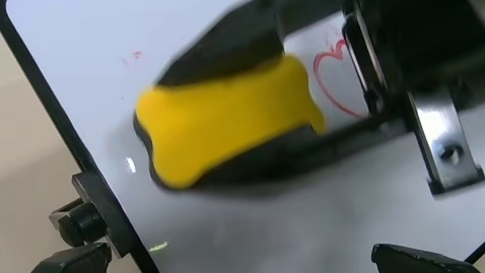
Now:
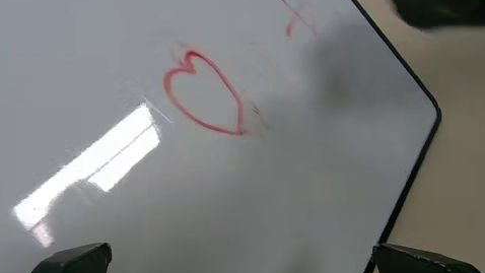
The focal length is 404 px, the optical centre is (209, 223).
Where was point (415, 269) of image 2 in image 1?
on the gripper
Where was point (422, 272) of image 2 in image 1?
on the gripper
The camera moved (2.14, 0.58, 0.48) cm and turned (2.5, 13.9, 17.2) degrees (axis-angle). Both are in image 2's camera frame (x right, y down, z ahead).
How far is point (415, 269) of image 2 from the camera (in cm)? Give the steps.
Same point in image 1: it moves with the camera, so can't triangulate
Depth ≈ 8.4 cm
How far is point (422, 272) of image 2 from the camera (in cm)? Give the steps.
Same point in image 1: it moves with the camera, so can't triangulate
Depth ≈ 8.2 cm
